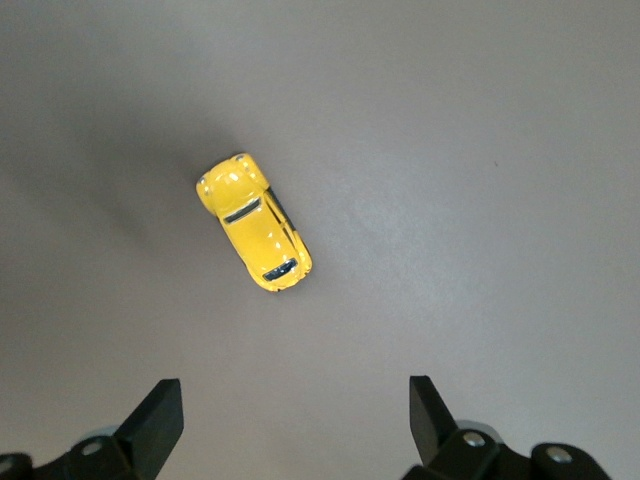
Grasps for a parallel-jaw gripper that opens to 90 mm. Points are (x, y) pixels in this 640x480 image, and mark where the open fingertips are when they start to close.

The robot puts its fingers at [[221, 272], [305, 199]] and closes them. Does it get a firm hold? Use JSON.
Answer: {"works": true}

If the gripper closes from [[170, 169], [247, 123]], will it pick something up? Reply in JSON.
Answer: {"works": false, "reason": "misses"}

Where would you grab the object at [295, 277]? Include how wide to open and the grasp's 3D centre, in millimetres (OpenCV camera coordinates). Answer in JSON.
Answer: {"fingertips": [[221, 246], [295, 203]], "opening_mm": 63, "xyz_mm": [-47, -12, 284]}

